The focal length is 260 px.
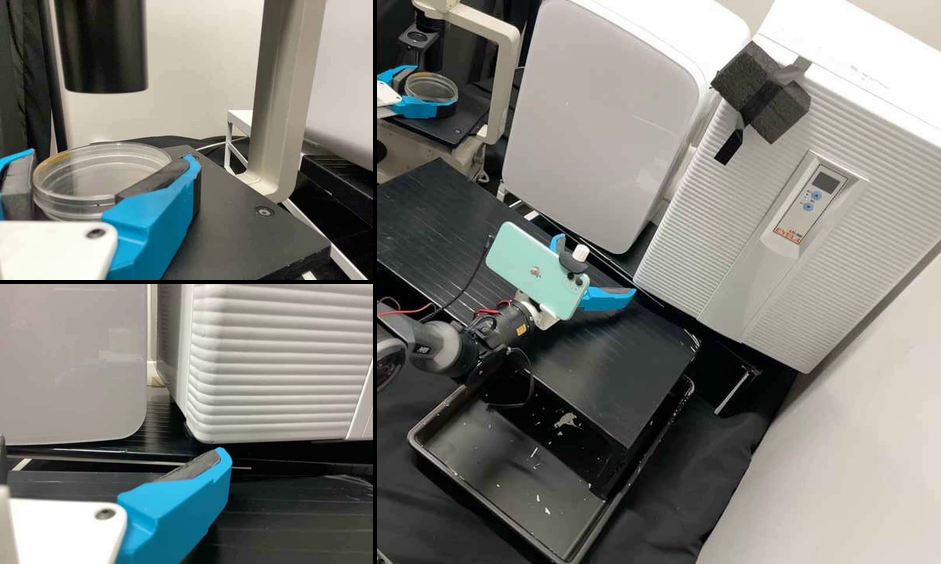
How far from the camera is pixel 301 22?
0.179m

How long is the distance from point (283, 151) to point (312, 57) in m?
0.074

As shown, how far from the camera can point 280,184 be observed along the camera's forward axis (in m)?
0.226

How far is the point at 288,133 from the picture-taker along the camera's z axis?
210 mm

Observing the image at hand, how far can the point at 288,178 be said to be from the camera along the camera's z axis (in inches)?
8.91

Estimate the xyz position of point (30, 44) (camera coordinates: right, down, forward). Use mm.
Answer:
(-508, -308, 872)

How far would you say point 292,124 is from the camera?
207 millimetres

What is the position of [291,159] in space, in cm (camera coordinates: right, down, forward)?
(9.0, 1.8, 22.1)

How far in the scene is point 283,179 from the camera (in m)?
0.225

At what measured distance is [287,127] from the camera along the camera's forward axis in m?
0.208

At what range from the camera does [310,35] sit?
18.3 cm

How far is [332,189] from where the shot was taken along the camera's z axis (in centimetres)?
28.8

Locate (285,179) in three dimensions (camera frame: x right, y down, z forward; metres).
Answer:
(0.087, 0.036, 0.226)
